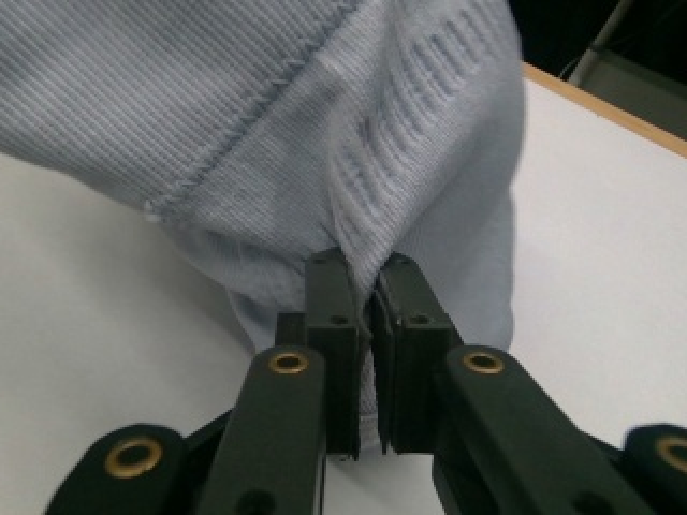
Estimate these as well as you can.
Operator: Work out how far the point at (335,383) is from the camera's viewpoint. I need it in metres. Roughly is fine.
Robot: Its depth is about 0.08 metres.
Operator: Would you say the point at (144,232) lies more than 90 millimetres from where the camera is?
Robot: yep
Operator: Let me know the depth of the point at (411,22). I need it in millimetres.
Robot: Around 93 millimetres.
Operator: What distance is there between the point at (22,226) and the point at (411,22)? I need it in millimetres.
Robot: Best guess: 174 millimetres.
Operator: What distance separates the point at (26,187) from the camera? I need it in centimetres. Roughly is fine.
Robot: Roughly 20 centimetres from the viewpoint.
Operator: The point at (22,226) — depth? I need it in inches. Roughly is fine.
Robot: Estimated at 7 inches.
